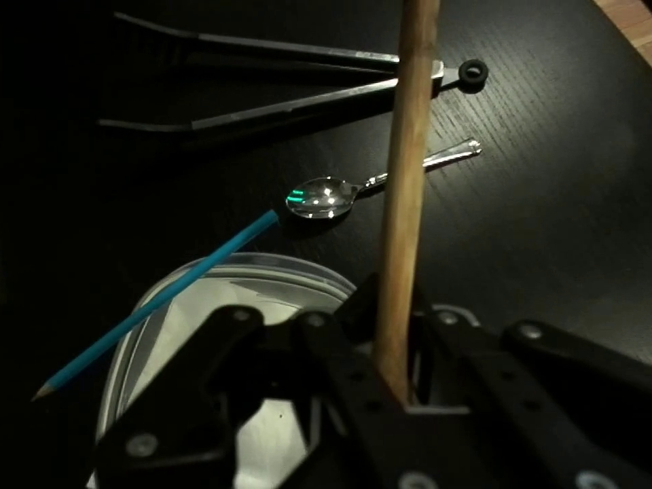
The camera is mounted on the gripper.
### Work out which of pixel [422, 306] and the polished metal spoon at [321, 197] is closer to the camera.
pixel [422, 306]

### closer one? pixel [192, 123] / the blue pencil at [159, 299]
blue pencil at [159, 299]

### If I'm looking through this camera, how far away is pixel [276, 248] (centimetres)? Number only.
39.2

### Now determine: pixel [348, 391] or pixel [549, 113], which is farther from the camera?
pixel [549, 113]

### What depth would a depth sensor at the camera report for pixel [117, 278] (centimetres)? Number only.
39.3

